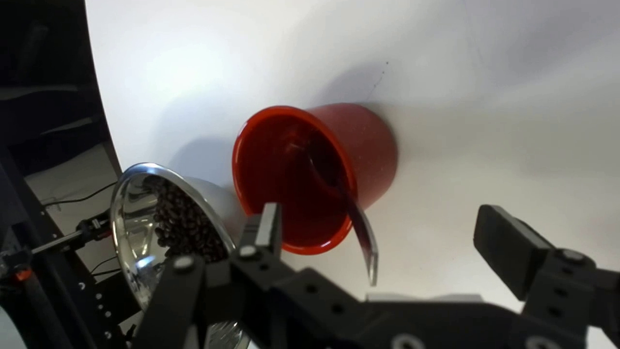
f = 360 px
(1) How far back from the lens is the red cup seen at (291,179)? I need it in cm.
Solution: 27.2 centimeters
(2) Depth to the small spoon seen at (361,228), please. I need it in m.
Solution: 0.149 meters
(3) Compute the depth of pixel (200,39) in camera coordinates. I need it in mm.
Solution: 332 millimeters
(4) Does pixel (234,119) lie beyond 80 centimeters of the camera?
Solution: no
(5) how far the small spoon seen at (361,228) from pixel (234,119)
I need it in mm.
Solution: 222 millimeters
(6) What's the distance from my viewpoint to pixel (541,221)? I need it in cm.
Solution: 21.8 centimeters
